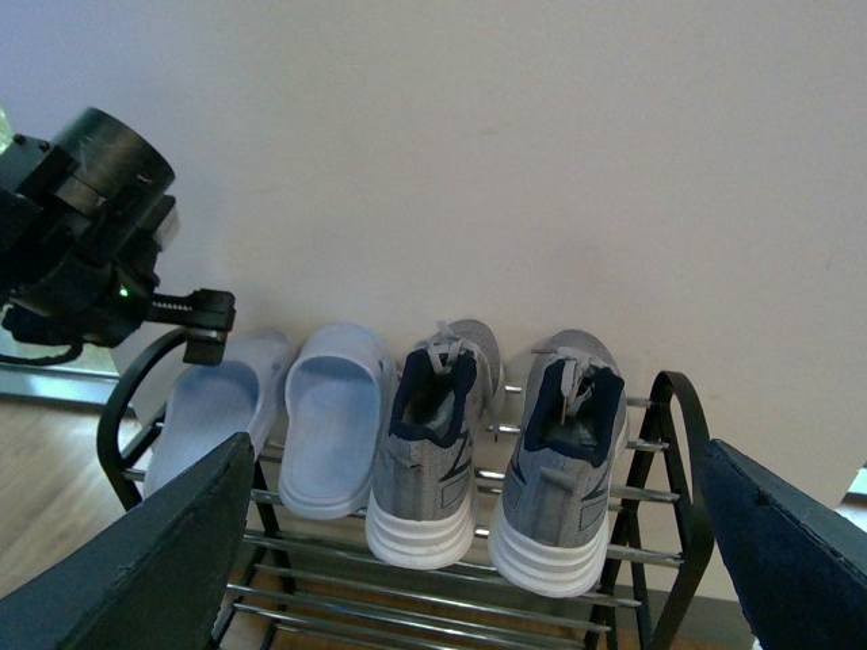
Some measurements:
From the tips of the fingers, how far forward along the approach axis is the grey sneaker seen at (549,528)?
6.7 in.
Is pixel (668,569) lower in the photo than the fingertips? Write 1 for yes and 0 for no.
1.
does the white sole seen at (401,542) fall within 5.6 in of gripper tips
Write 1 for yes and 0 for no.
0
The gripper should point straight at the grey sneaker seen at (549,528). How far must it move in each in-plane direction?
2.7 in to the right, then 8.8 in down.
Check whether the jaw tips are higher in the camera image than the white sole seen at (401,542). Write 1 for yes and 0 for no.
1.
